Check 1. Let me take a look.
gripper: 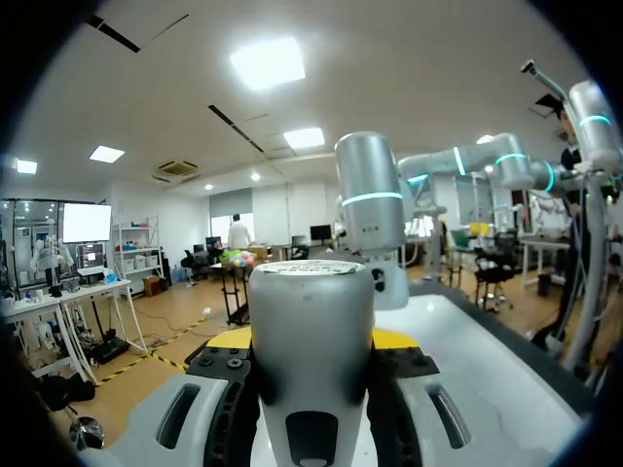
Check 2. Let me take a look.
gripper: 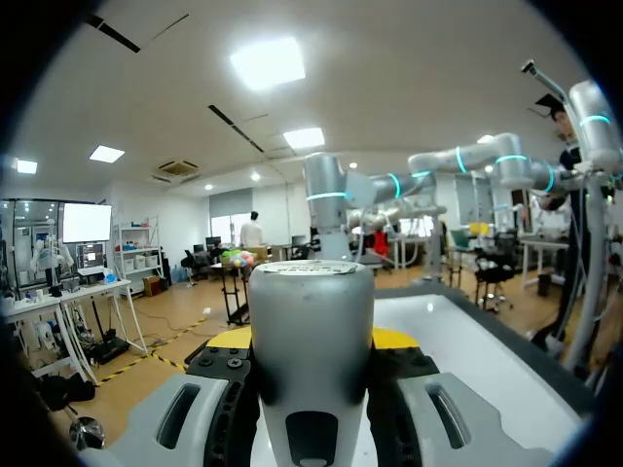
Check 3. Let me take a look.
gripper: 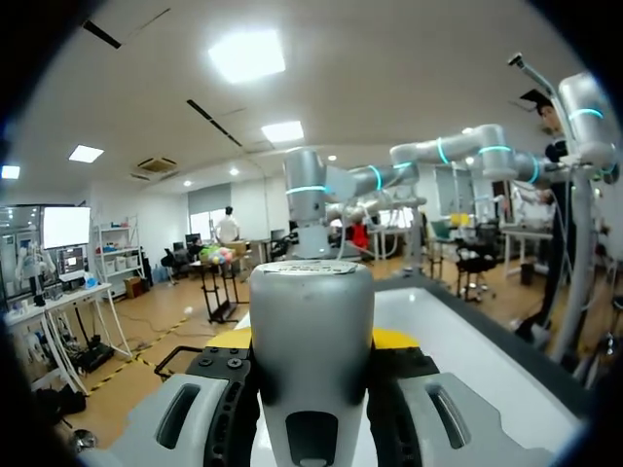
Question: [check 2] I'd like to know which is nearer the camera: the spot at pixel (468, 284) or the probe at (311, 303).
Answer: the probe at (311, 303)

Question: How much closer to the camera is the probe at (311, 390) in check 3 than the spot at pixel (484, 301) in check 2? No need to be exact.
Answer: 5 ft

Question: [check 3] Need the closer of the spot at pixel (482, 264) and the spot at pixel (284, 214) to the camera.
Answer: the spot at pixel (482, 264)

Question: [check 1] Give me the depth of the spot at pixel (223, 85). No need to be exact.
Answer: 5 ft

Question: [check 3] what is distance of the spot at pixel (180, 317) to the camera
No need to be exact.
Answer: 7 ft

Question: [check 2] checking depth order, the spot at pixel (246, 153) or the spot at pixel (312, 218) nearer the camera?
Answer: the spot at pixel (312, 218)

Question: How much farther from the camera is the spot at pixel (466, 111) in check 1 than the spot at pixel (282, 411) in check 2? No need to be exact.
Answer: 6 ft

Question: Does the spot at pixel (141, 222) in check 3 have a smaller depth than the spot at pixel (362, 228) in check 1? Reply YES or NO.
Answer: NO

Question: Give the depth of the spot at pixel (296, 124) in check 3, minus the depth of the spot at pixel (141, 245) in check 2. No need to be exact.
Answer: -2 ft

